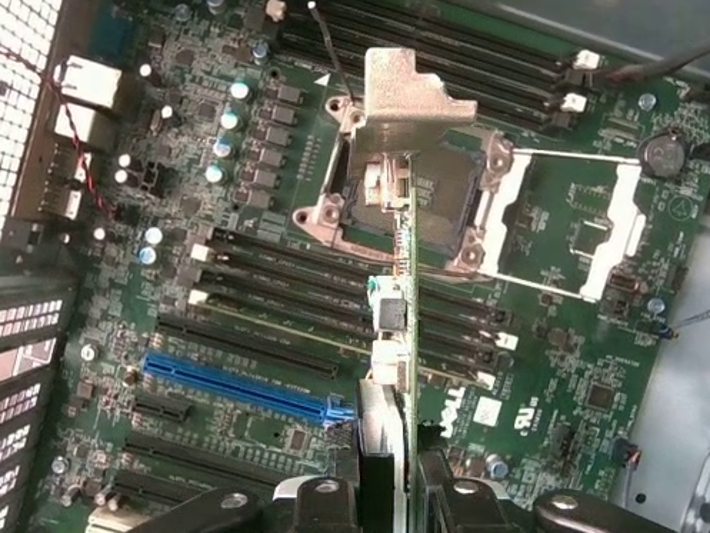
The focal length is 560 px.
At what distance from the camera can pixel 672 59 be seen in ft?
0.76

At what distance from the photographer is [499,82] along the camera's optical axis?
27.3 centimetres

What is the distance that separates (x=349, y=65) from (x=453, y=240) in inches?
3.87

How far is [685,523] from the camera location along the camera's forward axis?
0.30 metres

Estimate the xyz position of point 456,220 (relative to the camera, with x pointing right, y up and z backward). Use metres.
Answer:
(0.049, 0.022, -0.274)

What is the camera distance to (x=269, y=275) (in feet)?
0.89

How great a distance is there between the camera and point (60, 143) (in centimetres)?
25.3

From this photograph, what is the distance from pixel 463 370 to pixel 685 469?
143 mm

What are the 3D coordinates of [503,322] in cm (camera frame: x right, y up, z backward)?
(7.0, -2.7, -26.6)

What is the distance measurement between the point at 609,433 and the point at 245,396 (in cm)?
18.4

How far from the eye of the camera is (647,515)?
301 mm

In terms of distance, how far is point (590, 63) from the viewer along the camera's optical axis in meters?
0.26

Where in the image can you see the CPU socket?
(417, 197)

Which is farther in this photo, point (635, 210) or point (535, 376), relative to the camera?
point (535, 376)

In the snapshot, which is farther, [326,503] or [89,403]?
[89,403]

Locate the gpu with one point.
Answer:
(387, 362)

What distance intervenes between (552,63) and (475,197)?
7.4cm

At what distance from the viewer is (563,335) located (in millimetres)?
280

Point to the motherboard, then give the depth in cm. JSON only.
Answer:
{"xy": [569, 406], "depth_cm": 28.1}

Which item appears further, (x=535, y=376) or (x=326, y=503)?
(x=535, y=376)
